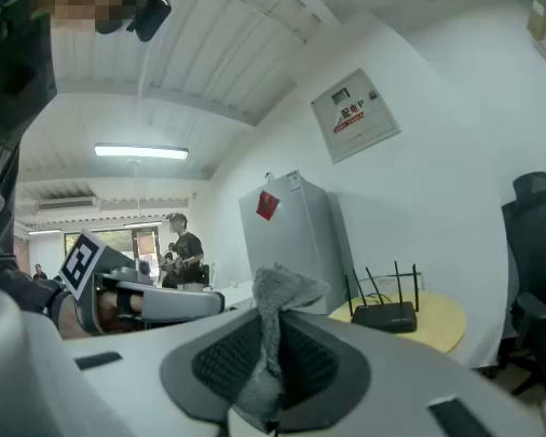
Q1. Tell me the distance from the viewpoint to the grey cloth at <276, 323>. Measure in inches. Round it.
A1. About 4in

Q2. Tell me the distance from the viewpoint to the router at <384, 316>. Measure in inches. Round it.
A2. About 21in

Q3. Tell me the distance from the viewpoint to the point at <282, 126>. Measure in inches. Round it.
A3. About 73in

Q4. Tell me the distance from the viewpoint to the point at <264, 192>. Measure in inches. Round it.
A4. About 43in

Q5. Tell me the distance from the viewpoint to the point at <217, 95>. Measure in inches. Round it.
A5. About 68in

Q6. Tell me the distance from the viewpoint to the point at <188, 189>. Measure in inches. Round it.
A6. About 138in

